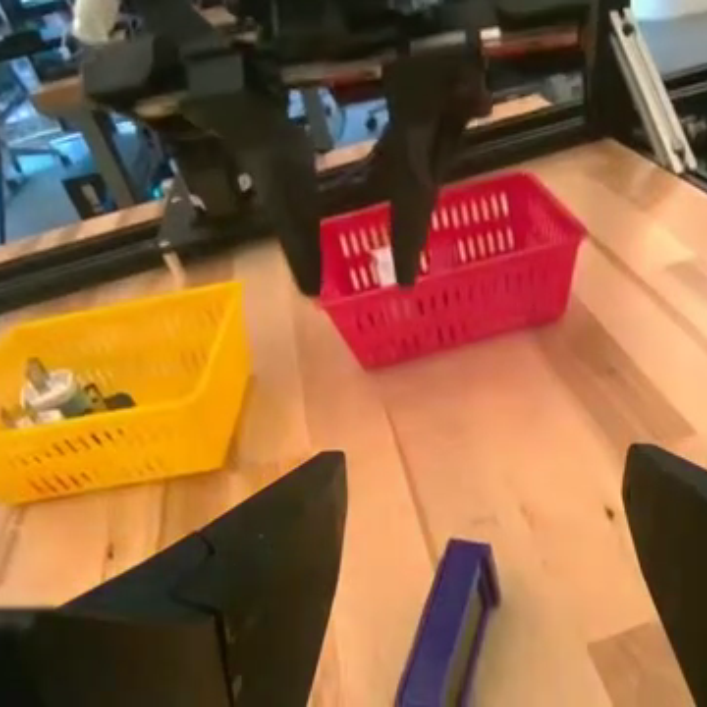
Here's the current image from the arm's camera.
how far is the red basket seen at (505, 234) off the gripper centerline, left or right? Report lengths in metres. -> 0.038 to the right
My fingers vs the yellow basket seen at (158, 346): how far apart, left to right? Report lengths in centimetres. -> 18.3 to the left
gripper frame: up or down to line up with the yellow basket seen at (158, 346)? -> down
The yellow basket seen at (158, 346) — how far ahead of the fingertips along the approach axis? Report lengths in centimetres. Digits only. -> 27.7
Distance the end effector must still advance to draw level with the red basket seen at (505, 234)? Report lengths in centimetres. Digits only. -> 34.8
